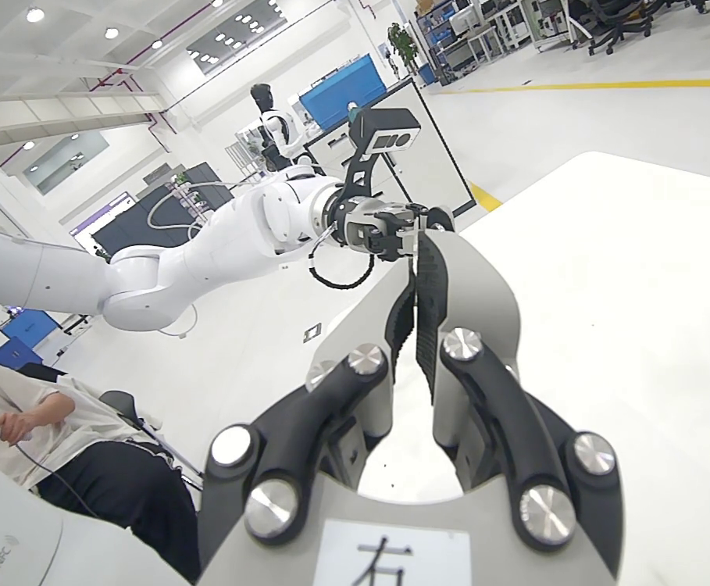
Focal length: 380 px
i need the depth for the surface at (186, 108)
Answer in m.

About 6.67 meters

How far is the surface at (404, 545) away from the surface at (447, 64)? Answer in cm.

About 752 centimeters

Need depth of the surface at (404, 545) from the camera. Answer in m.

About 0.06 meters

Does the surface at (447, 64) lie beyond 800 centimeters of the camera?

No

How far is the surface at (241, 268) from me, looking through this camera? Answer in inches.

About 21 inches

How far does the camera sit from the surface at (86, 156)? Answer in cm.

About 636 centimeters

